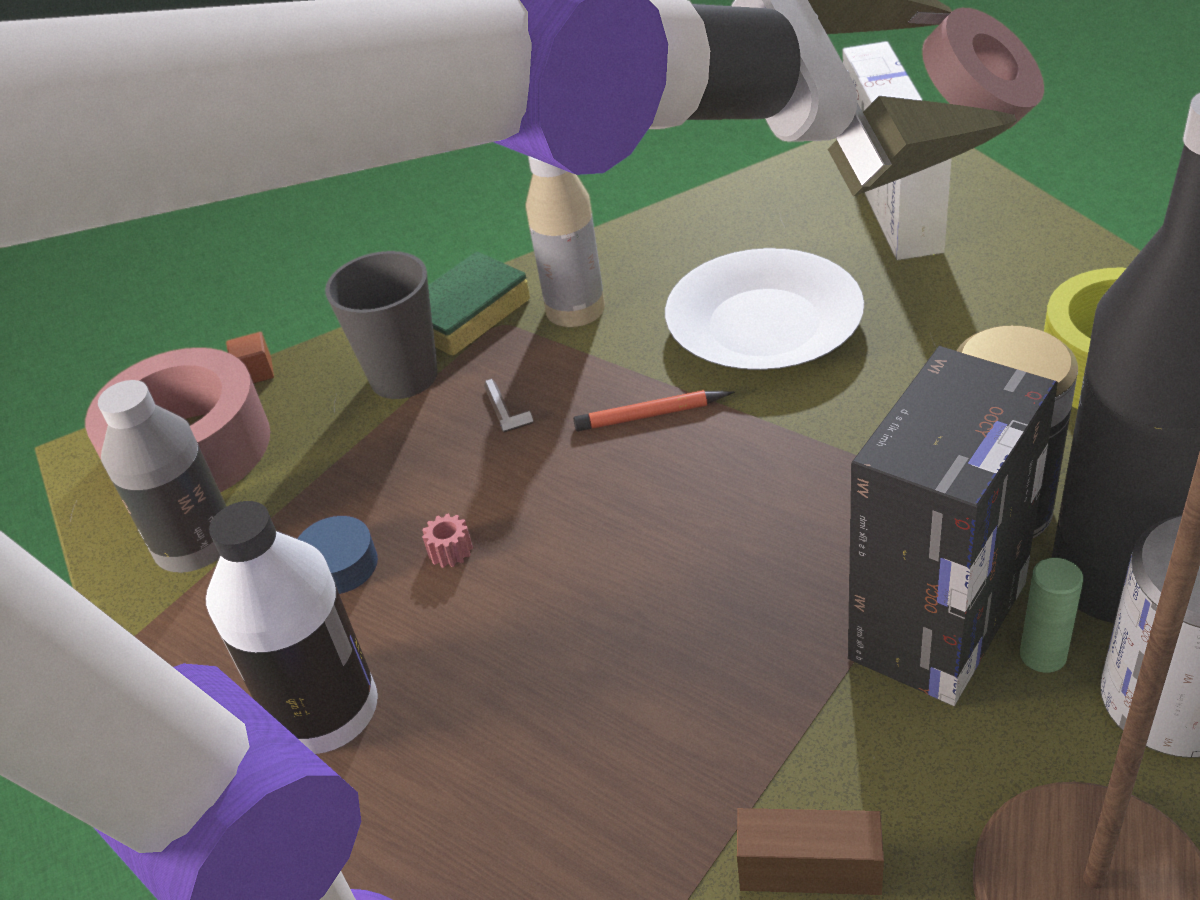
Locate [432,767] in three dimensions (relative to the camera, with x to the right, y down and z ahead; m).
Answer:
(-0.092, 0.175, 0.705)

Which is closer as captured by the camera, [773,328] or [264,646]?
[264,646]

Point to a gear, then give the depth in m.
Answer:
[447, 540], 0.803 m

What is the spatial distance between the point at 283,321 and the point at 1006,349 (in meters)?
2.159

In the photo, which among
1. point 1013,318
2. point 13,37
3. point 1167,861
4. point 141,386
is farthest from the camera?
point 1013,318

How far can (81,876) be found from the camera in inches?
69.59

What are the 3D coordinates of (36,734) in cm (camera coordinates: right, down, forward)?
(-16.4, 8.3, 37.1)

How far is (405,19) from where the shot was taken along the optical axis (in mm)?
430

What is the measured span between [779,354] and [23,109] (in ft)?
2.174

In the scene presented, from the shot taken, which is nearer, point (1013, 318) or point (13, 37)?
point (13, 37)

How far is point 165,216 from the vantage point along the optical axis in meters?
3.044

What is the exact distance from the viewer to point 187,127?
1.163ft

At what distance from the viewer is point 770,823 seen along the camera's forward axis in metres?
0.619

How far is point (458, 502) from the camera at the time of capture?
855 mm

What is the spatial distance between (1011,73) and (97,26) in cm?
50.9

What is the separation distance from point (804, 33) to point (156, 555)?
1.719 feet

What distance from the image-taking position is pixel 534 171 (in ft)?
2.964

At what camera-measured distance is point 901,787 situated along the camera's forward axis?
66.2 cm
